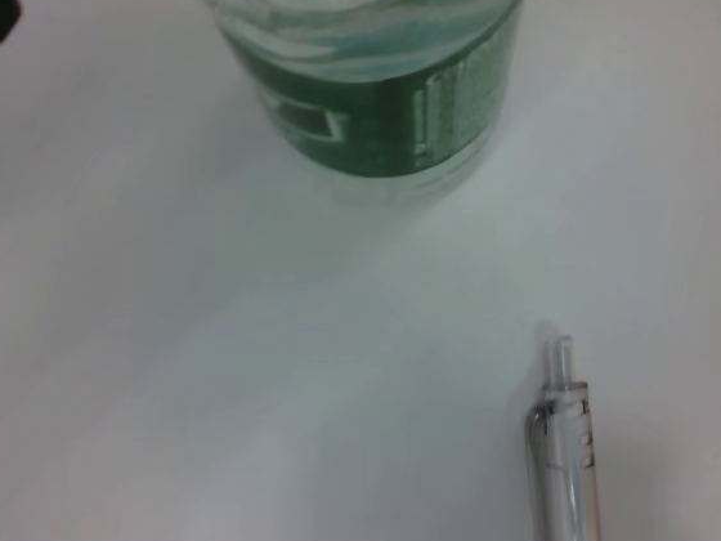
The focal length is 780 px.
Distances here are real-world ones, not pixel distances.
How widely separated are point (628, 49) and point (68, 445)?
0.174 m

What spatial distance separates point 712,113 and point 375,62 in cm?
11.7

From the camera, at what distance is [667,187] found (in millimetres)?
195

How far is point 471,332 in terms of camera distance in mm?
193

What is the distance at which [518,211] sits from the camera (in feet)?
0.649

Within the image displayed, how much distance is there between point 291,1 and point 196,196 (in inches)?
4.18

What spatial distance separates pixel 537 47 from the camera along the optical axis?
0.673 feet

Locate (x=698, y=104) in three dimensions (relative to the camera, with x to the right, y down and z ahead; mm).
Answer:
(86, -42, 198)

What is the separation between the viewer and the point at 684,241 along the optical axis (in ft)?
0.632

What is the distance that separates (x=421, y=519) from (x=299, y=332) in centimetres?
5.4

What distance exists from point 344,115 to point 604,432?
0.335ft

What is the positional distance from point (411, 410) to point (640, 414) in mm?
55

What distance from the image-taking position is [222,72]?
0.694 ft

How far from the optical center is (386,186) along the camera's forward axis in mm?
179

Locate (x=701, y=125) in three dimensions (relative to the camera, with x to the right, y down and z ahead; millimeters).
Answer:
(87, -37, 197)

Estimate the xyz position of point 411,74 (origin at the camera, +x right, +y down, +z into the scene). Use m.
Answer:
(0.008, -0.031, 0.125)

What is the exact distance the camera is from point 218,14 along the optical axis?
0.121 metres

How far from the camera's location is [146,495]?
0.193 metres
